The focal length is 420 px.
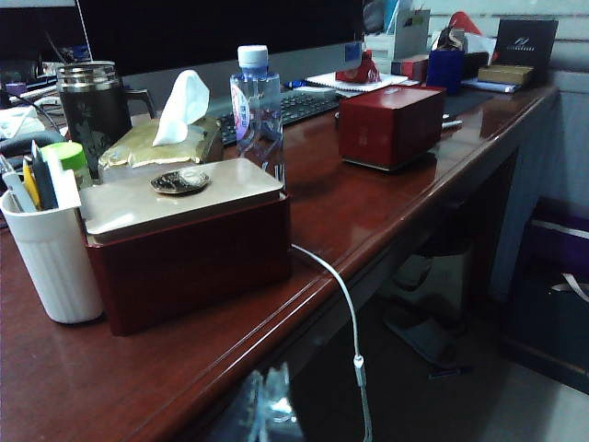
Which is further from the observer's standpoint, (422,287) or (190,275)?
(422,287)

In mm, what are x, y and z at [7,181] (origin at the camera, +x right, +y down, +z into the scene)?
(-227, -29, 326)

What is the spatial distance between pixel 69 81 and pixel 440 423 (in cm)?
115.5

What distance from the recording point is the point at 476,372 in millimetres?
1278

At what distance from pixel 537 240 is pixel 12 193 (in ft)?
4.204

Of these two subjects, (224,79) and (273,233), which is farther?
(224,79)

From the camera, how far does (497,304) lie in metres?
1.506

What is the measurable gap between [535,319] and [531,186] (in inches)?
15.87

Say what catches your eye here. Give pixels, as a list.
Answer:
- trailing white cable (355, 334)

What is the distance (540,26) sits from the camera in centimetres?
112.0

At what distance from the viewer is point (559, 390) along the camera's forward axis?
3.957ft

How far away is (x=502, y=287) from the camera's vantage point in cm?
147.9

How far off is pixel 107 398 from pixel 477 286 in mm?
1390

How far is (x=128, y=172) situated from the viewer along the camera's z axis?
1.380 feet

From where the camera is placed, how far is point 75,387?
28.2 centimetres

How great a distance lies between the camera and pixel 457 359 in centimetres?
132.6

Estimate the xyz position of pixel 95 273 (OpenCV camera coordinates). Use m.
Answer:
(-0.145, 0.038, 0.299)

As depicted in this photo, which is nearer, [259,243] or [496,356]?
[259,243]
